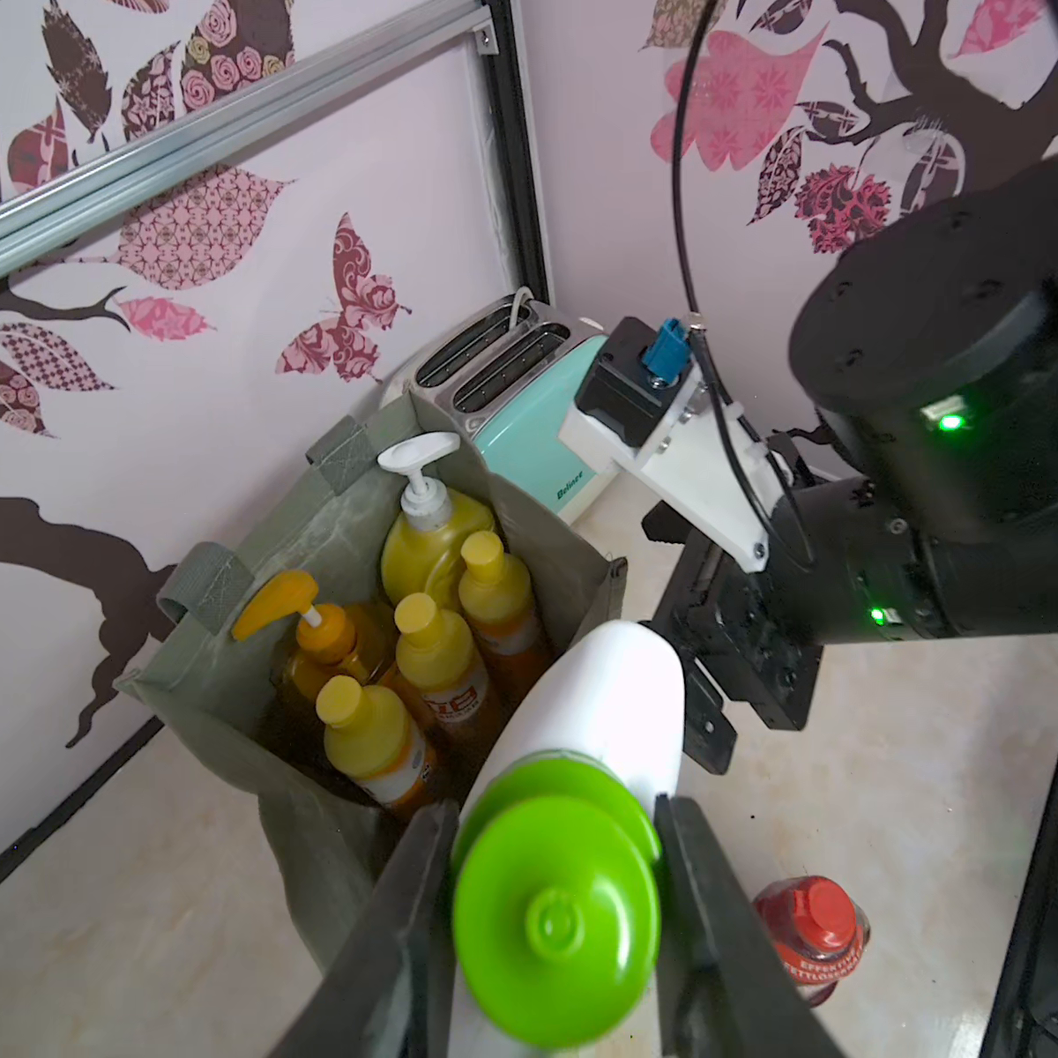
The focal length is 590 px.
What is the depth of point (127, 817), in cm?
56.3
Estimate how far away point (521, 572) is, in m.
0.438
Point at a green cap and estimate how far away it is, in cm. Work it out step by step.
Location: (553, 916)
Endpoints: (454, 903), (658, 903)
Size in pixels = 658 - 454 = 204 px
Physical size ~ 2.4 cm
Depth = focal length * physical size / size in pixels = 590 * 2.4 / 204 = 6.9 cm
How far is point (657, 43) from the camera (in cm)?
57.5
